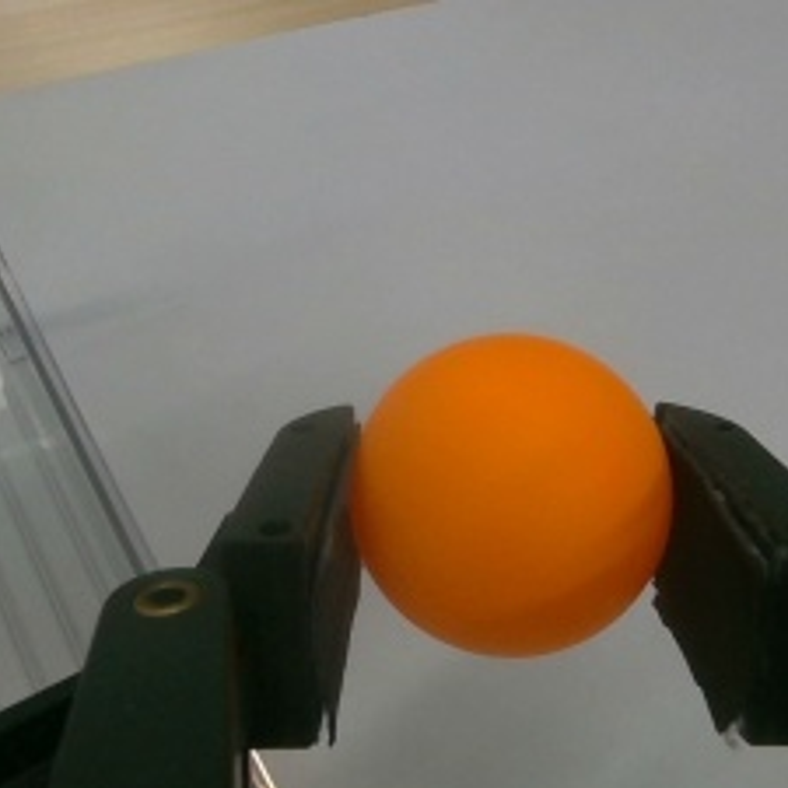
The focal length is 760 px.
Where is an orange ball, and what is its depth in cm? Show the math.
Position in the image: (509, 506)
Opposite edges: (511, 337), (511, 653)
Size in the image = 653 - 337 = 316 px
Actual size ≈ 3.2 cm
Distance from the camera = focal length × actual size / size in the image = 760 × 3.2 / 316 = 7.7 cm
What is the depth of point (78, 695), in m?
0.06
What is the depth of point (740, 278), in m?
0.29
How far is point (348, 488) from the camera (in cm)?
8.7
